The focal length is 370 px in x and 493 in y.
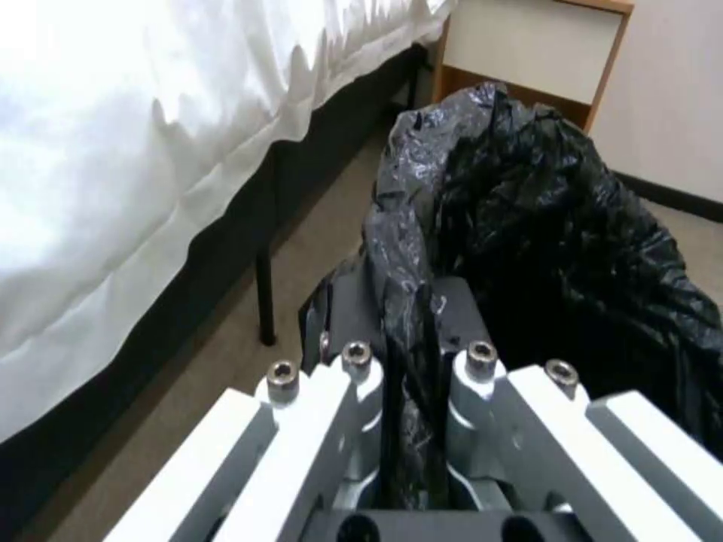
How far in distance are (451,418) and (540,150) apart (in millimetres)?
104

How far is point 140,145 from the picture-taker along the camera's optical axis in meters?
0.219

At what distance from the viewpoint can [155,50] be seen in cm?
22.2

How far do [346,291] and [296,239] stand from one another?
0.804 metres

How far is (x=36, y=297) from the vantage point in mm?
183

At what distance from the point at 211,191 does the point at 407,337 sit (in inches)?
10.09

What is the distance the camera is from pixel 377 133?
1.345 m

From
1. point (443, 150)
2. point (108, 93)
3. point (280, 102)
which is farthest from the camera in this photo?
point (280, 102)

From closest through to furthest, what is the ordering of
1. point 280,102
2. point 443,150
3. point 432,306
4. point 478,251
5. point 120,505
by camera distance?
point 432,306, point 443,150, point 478,251, point 280,102, point 120,505

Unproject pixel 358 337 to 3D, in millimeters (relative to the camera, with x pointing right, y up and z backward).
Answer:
(-1, -14, -100)

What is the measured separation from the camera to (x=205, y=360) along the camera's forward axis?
0.651 meters

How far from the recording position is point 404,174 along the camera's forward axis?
0.125m

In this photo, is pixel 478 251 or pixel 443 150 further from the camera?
pixel 478 251

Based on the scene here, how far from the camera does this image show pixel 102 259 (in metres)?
0.211

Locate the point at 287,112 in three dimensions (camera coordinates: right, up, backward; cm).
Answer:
(-7.9, 12.6, -39.1)

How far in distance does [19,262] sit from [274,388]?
0.165 meters

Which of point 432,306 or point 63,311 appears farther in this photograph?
point 63,311

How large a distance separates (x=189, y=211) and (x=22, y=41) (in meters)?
0.128

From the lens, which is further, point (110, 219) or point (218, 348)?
point (218, 348)

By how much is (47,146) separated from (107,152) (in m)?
0.028

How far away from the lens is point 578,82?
2.807 ft

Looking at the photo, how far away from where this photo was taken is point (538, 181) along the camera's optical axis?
0.158m

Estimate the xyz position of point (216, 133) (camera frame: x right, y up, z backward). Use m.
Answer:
(-0.112, 0.079, -0.284)
